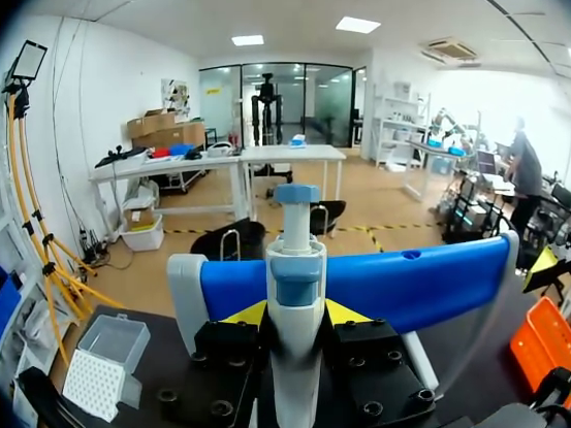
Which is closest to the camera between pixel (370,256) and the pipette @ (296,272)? That's the pipette @ (296,272).
